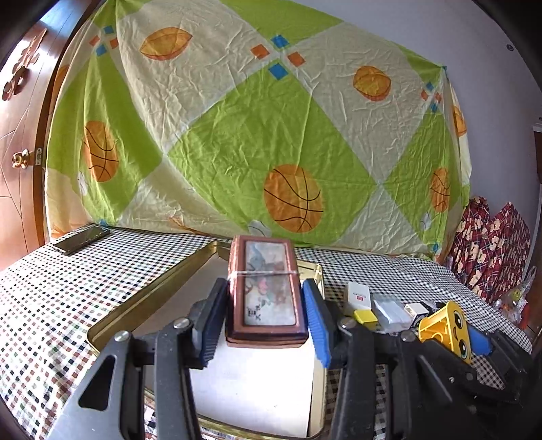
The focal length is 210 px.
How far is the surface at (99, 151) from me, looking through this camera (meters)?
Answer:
About 0.368 m from the camera.
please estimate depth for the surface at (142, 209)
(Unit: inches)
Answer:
Approximately 17.8 in.
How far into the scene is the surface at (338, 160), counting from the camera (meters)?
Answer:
It's roughly 0.463 m from the lens.
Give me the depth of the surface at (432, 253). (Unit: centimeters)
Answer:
Estimated at 57.7 cm.
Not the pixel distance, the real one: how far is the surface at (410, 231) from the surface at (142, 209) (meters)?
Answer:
Close to 0.787 m.
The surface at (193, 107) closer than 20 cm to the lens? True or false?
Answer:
False.
